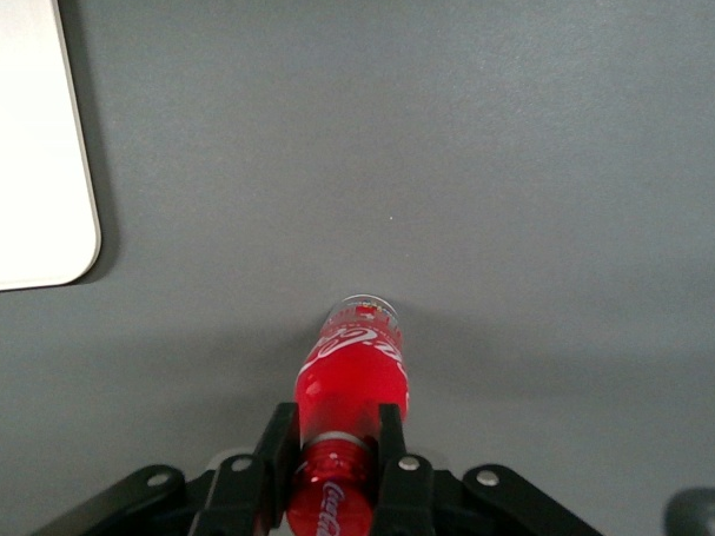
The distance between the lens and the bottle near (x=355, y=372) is 169 mm.
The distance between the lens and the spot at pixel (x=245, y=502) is 94 mm.
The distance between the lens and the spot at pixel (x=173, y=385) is 317 mm.
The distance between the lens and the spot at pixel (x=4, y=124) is 296 mm.
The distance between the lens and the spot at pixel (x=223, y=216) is 300 mm.
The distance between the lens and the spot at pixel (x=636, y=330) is 294 mm.
